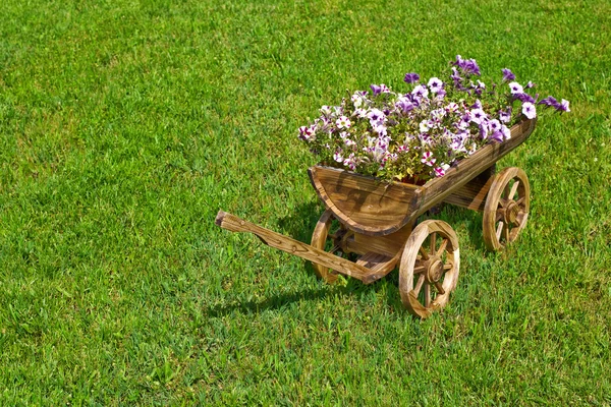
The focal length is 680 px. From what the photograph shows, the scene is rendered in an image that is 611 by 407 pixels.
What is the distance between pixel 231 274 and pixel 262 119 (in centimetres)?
266

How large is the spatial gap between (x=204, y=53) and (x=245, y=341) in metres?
5.28

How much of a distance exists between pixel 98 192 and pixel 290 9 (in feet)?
17.7

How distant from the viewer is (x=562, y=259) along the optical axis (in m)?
4.76

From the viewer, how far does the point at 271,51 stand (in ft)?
28.1

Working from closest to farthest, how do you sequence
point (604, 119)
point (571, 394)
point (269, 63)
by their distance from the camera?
point (571, 394) → point (604, 119) → point (269, 63)

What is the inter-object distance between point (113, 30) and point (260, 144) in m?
4.02

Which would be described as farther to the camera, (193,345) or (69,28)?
(69,28)

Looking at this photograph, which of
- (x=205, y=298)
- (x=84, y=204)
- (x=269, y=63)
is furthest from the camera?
(x=269, y=63)

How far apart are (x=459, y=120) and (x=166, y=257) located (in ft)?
7.55

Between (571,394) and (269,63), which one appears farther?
(269,63)

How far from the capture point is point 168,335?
4.19 metres

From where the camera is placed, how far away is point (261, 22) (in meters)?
9.47

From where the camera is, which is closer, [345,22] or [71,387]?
[71,387]

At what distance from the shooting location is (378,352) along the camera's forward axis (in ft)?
13.3

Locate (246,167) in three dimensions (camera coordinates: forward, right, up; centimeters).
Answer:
(620, -53, 33)

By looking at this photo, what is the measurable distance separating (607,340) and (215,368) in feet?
7.68

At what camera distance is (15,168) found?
6.27 m

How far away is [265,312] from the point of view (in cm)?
439

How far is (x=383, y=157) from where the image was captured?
410cm

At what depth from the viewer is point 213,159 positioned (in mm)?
6340

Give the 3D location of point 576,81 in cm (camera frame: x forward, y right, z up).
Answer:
(780, 311, 140)

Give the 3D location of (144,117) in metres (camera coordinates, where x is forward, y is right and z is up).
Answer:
(7.02, -1.66, 0.89)
